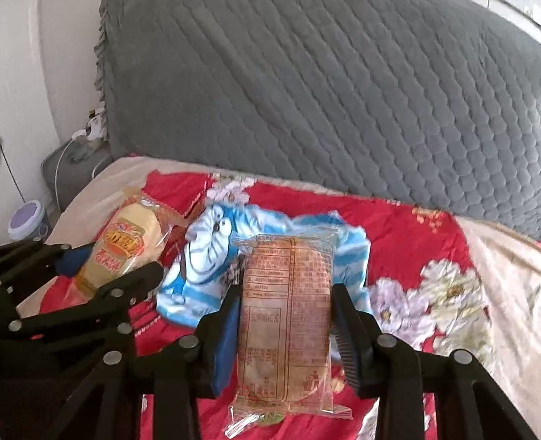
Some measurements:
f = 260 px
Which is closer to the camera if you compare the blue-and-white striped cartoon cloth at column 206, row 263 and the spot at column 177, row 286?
the spot at column 177, row 286
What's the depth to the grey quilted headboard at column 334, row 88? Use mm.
536 millimeters
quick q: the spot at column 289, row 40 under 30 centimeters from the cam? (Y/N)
N
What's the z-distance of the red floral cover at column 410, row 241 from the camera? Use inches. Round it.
19 inches
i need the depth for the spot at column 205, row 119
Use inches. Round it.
25 inches
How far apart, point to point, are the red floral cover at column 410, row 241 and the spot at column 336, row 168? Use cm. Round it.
27 centimeters
